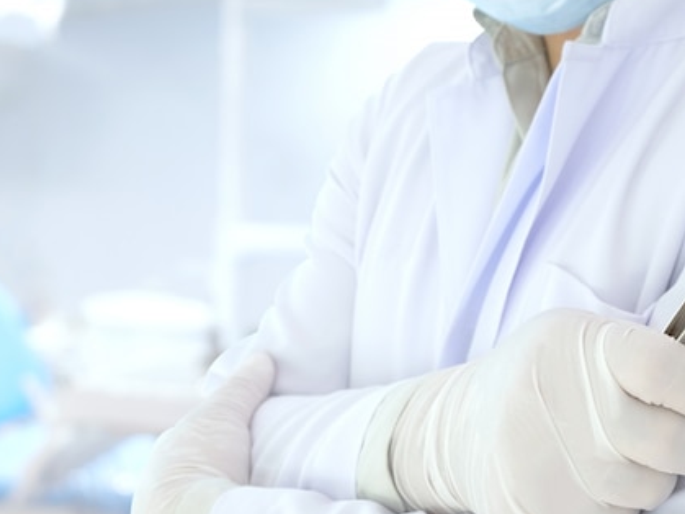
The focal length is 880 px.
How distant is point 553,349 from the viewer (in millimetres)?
406

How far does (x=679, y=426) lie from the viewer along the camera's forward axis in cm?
38

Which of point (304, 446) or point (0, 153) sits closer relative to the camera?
point (304, 446)

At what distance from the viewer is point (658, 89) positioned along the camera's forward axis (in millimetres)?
592

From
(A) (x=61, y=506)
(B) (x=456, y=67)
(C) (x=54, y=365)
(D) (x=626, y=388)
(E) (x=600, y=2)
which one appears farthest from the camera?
(C) (x=54, y=365)

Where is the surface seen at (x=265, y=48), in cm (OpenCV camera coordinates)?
(-29, -80, 337)

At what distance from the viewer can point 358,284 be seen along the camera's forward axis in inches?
28.9

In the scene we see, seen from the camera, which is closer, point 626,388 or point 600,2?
point 626,388

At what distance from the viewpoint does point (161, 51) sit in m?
3.58

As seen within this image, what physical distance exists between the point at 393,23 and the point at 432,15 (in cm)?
15

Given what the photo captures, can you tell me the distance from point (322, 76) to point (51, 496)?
1792mm

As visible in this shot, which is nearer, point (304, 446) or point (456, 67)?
point (304, 446)

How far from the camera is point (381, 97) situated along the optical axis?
813 millimetres

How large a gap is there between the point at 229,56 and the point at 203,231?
808 mm

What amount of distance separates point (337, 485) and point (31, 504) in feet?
6.63

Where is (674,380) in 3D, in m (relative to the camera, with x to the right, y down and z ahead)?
(0.14, 0.05, 0.36)

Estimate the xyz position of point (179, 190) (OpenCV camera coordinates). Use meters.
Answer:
(-0.66, -0.27, 3.57)

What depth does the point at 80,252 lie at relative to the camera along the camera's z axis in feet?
12.4

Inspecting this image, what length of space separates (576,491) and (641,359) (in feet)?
0.25

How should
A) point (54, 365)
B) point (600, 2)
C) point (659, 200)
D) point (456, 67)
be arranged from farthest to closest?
point (54, 365) > point (456, 67) > point (600, 2) > point (659, 200)

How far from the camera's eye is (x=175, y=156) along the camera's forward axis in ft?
11.7

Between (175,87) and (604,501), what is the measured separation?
335 centimetres

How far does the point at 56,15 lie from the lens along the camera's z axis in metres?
2.85
